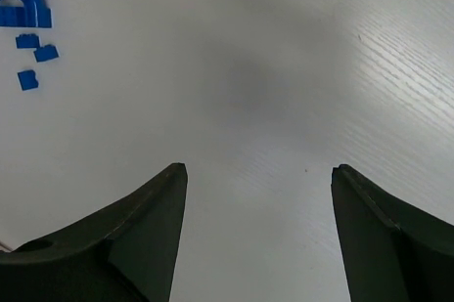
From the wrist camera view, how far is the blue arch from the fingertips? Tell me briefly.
Right now, the blue arch is 25.7 cm from the gripper tips.
